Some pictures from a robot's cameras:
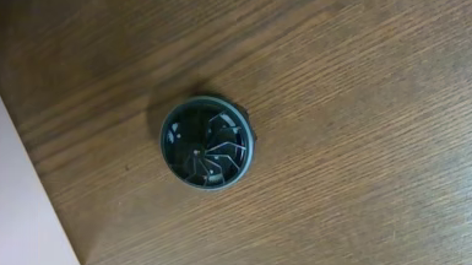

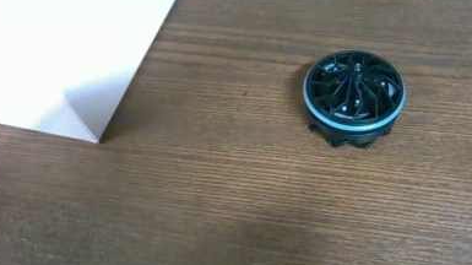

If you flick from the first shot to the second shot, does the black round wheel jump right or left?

right

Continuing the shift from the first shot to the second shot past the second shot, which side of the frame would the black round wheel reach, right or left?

right

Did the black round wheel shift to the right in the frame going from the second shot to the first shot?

no

